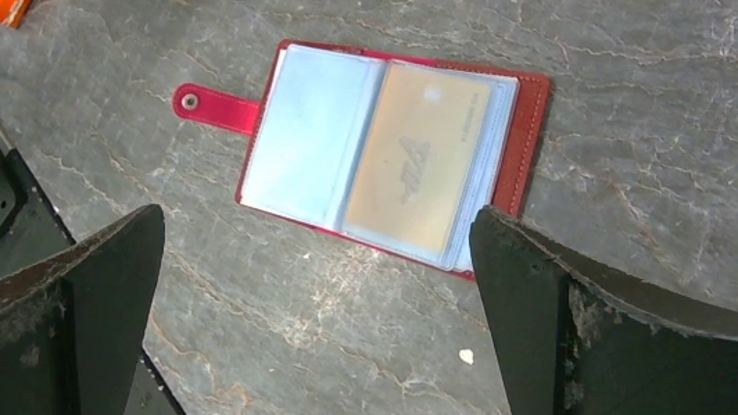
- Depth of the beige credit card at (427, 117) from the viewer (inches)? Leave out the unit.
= 11
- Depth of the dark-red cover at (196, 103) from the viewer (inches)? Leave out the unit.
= 13
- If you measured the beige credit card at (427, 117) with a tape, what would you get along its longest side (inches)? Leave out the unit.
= 3
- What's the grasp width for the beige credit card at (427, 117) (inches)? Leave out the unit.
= 2
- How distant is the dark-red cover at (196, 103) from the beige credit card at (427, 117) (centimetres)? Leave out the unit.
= 14
